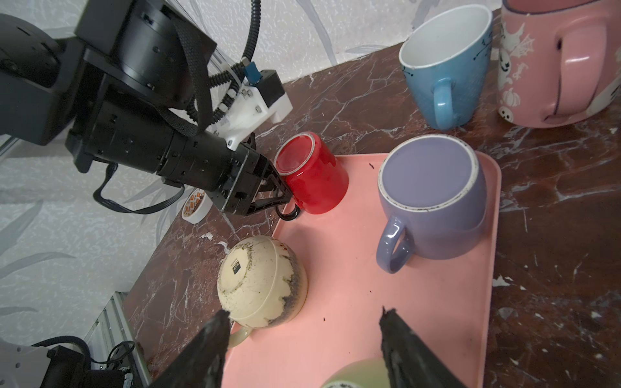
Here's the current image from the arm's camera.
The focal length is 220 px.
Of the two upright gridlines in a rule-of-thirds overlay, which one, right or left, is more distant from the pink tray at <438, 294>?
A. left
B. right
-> A.
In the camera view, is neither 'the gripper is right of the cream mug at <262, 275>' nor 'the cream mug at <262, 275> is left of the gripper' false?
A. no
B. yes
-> B.
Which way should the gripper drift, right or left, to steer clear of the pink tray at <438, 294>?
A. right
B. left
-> B.
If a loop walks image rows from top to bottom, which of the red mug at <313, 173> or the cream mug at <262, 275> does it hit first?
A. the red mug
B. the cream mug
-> A.
